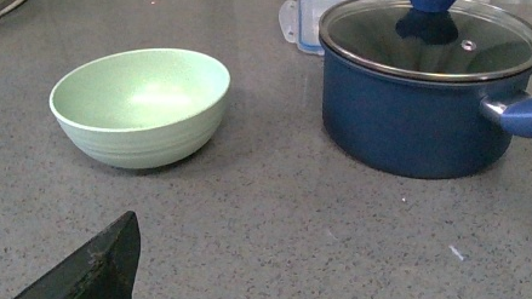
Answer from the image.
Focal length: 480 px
Q: Tell me the sideways offset of the dark navy pot at (430,96) relative to the end effector.
A: right by 8.3 cm
B: left by 8.3 cm
A: A
Q: Along the approach vector, what's the offset from the TCP to the dark navy pot at (430,96)?
A: 35.2 cm
B: 20.1 cm
A: B
